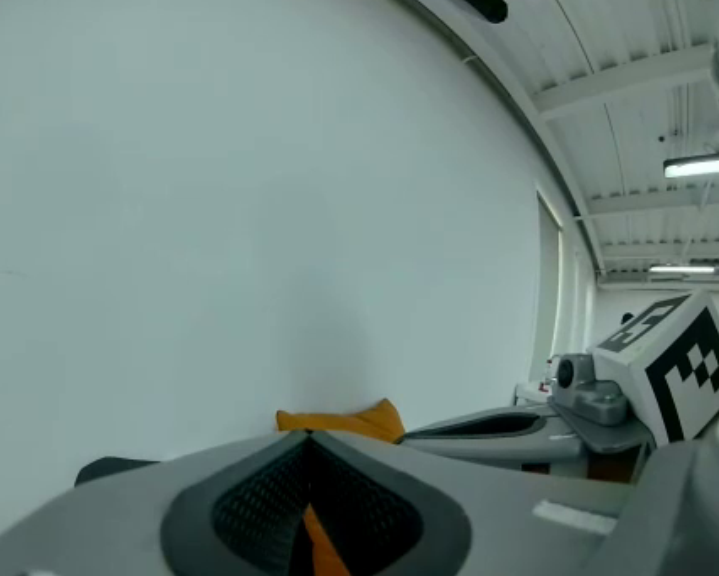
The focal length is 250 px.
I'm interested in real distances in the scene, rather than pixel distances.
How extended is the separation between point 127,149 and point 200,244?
10.28 inches

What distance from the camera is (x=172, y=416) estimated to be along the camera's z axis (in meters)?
0.390

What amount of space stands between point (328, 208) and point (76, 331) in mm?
629

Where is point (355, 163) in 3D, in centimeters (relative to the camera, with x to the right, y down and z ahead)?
(-0.3, -36.0, 70.7)

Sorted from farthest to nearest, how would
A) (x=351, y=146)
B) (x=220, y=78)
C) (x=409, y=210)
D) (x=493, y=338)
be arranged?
(x=493, y=338) → (x=409, y=210) → (x=351, y=146) → (x=220, y=78)

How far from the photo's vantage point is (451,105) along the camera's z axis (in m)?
1.074

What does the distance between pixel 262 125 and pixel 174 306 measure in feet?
1.556

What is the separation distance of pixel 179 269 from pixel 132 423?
33.5cm

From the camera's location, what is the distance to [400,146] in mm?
831

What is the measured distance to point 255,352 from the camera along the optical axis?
0.512 meters

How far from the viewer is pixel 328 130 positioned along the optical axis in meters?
0.658

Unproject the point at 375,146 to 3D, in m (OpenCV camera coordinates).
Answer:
(0.062, -0.443, 0.761)

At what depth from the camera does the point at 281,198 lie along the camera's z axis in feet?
1.855

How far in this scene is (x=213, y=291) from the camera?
1.519 feet

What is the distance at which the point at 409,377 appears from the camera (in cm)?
81.0

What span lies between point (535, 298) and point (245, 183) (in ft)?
5.866

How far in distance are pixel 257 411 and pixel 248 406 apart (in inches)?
0.98

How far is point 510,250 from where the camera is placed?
51.91 inches

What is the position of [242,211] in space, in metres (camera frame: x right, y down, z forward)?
(-0.249, -0.171, 0.507)

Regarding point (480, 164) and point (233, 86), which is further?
point (480, 164)

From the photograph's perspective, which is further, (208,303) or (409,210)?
(409,210)

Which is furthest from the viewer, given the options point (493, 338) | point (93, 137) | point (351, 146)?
point (493, 338)

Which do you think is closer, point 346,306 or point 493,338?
point 346,306
